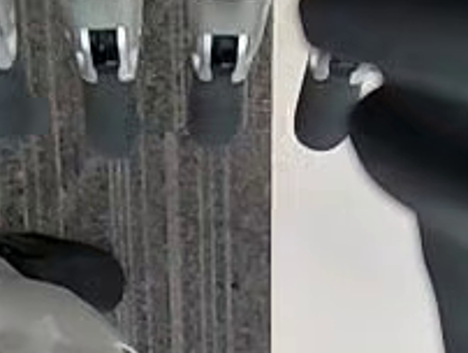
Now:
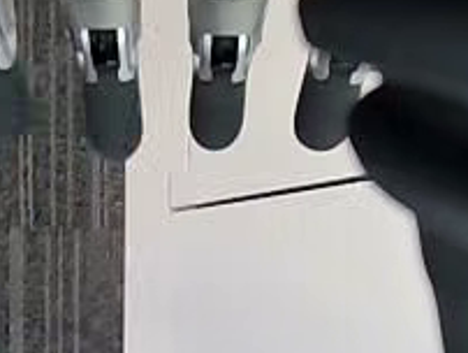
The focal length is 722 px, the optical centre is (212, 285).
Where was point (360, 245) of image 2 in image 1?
out of view
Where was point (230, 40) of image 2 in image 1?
on the gripper
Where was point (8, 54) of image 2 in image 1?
on the gripper
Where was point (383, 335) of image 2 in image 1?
out of view
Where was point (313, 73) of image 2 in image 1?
on the gripper
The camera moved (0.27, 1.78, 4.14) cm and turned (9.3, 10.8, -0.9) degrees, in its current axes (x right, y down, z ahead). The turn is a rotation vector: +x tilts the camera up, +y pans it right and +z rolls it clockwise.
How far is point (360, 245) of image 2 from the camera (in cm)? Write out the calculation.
Match in image 1: out of view, so can't triangulate
Depth by eye ≈ 36.4 cm
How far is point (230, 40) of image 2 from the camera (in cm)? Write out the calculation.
Match in image 1: it moves with the camera, so can't triangulate
Depth by eye ≈ 14.5 cm
